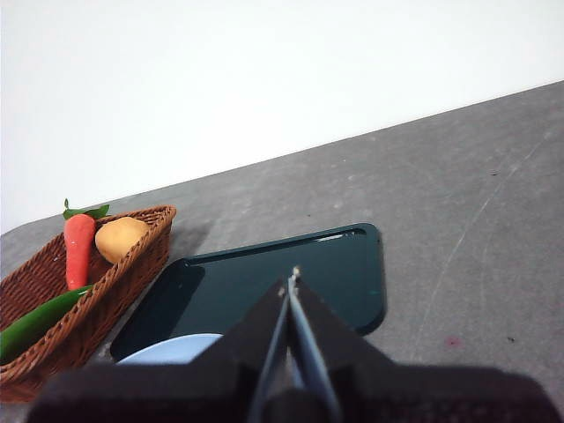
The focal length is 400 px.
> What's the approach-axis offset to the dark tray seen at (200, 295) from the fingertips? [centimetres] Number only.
26.3
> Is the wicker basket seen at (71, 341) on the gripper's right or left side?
left
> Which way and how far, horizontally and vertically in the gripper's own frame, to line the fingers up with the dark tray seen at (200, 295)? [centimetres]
left 9.6, down 16.9
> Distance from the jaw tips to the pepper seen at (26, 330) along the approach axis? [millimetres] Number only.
236
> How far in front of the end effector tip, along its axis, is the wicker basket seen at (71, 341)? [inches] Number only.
7.5
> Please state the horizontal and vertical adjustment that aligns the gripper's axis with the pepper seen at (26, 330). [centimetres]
left 27.2, down 19.4
